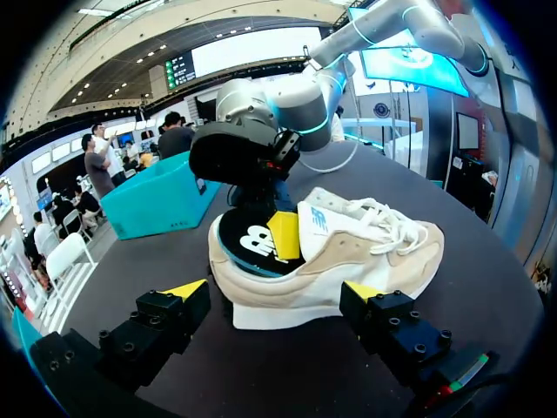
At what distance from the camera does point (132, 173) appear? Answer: 380.6 cm.
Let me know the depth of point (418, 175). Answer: 44.0 cm, roughly.
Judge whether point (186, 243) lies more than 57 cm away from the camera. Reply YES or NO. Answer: NO
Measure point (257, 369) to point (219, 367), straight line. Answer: The distance is about 4.1 cm.
